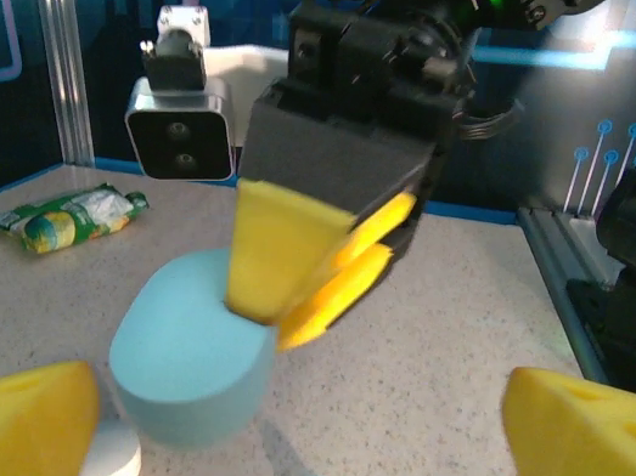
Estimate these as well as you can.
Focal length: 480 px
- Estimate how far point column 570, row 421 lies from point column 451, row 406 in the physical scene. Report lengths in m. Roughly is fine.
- Roughly 0.29 metres.
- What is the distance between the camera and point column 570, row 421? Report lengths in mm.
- Point column 570, row 421 sits about 75 millimetres away.
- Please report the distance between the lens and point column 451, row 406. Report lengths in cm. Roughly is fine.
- Estimated at 34 centimetres.
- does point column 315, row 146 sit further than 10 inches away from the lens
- Nope.
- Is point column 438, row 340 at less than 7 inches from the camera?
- Nope.
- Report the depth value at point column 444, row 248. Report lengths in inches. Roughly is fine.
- I'd estimate 22 inches.
